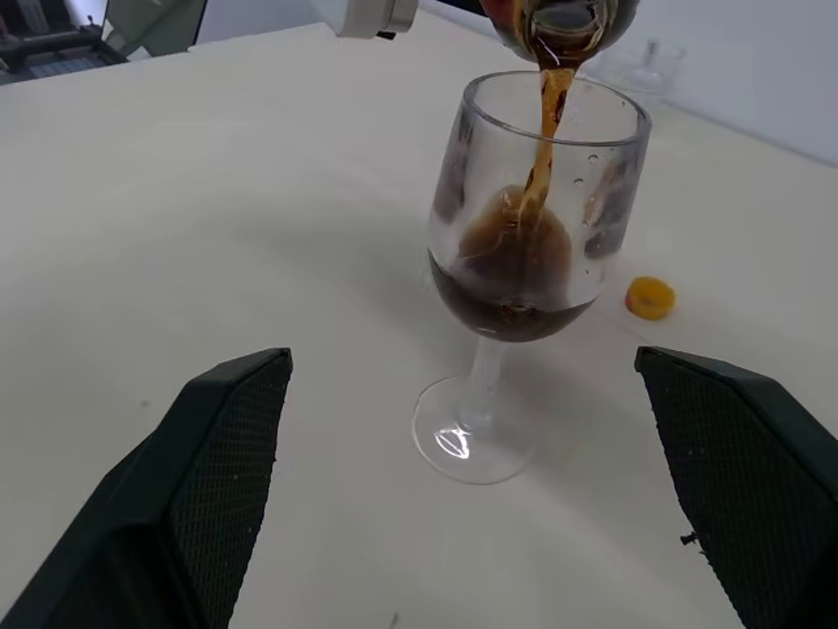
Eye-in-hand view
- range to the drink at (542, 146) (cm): 14.4
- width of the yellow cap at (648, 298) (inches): 1.2
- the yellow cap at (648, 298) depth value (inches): 13.7
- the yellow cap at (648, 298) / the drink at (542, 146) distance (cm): 24.2
